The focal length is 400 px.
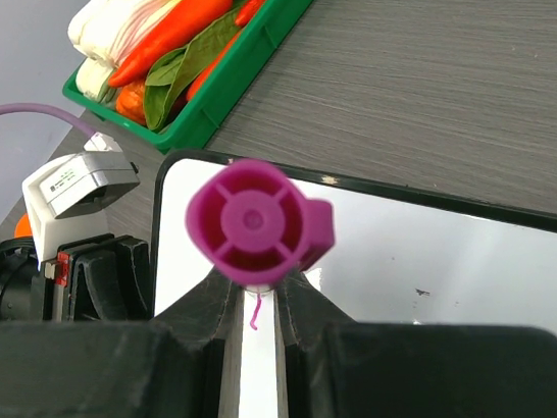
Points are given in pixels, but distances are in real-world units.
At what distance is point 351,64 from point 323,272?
32.6cm

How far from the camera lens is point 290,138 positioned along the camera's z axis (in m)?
0.429

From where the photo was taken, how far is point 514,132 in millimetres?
342

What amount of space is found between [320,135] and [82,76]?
32.9 centimetres

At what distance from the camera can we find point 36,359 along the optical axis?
0.104ft

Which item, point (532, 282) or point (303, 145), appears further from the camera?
point (303, 145)

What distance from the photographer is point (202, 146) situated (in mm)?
462

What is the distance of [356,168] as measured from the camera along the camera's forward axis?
384 mm

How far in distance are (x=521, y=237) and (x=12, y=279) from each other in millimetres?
276

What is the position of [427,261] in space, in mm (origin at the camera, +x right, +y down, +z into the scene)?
(57, 20, 154)

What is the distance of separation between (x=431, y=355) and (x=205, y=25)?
480 millimetres

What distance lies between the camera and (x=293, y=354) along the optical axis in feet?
0.169

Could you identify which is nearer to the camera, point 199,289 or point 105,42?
point 199,289

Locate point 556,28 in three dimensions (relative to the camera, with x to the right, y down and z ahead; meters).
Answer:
(0.252, -0.164, 0.367)

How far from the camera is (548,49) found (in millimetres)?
361

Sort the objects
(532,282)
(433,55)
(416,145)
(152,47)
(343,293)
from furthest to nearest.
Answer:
(152,47), (433,55), (416,145), (343,293), (532,282)

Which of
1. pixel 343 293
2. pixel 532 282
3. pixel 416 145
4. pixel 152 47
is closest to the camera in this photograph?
pixel 532 282

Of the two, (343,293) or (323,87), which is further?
(323,87)

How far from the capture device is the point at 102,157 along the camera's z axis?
23.2 centimetres

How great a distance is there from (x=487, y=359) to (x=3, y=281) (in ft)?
0.943

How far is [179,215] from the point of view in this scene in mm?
220

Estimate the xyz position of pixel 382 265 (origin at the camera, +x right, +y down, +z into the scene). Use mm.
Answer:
(42, 23, 164)

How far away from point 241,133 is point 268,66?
95 millimetres
